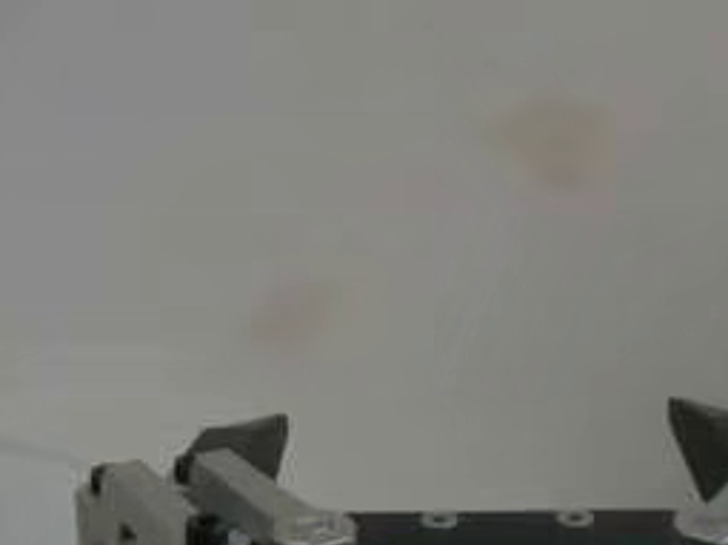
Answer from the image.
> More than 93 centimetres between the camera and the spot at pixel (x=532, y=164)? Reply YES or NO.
NO
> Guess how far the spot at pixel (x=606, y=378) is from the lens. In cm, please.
Somewhere near 72.7 centimetres.
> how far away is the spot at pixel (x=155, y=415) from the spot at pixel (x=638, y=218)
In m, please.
Around 0.387 metres.
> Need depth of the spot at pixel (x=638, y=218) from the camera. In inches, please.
That's 27.9 inches.
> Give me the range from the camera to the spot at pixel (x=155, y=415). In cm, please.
Roughly 70.0 centimetres from the viewpoint.
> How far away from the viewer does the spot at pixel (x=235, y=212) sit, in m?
That's 0.683 metres.
